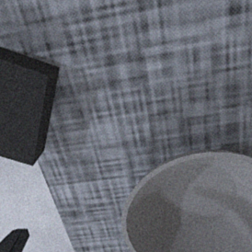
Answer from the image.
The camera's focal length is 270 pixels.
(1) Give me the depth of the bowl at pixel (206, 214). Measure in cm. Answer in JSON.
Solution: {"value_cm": 19.4}
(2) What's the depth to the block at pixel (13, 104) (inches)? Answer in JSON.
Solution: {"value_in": 6.1}
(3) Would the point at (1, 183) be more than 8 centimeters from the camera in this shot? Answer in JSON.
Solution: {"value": true}
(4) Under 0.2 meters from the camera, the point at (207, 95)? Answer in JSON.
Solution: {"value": true}
